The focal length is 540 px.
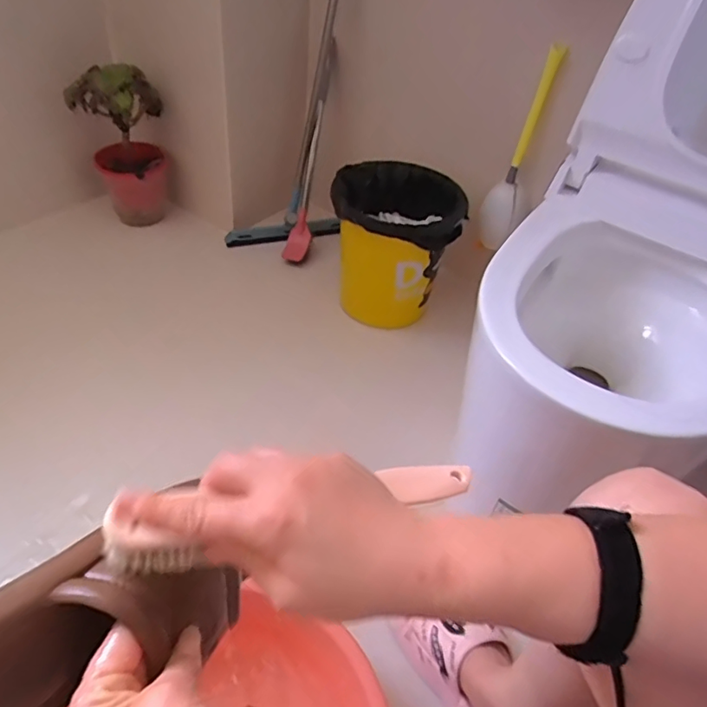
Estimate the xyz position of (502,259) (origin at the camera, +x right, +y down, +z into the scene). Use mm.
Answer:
(213, -135, 775)

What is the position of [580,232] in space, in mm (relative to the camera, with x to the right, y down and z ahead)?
(361, -193, 861)

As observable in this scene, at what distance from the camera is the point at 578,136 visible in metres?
0.861

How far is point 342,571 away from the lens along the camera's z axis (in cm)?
26.5

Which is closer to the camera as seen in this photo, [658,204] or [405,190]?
[658,204]

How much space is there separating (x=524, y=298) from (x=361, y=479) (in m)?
0.704

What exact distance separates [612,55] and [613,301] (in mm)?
367

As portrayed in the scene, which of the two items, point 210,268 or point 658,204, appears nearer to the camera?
point 658,204

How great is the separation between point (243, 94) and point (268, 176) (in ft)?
0.665

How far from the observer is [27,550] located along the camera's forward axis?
0.803 meters

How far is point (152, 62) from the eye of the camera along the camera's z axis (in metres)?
1.302

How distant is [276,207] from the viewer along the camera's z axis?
1.457 meters

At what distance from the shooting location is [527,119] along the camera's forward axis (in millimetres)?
1244

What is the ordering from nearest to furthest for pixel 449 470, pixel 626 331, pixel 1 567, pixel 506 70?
pixel 449 470 → pixel 1 567 → pixel 626 331 → pixel 506 70

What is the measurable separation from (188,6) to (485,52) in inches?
25.98

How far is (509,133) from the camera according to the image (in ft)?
4.319

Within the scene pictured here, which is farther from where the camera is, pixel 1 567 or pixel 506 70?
pixel 506 70

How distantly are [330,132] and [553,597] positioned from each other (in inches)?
60.09

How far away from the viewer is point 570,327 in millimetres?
928

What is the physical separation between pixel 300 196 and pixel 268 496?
125.9 centimetres

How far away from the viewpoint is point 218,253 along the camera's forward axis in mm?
1491

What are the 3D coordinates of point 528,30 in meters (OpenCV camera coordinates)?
(0.350, -0.648, 1.085)

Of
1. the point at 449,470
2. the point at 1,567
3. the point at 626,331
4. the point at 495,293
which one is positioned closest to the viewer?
the point at 449,470
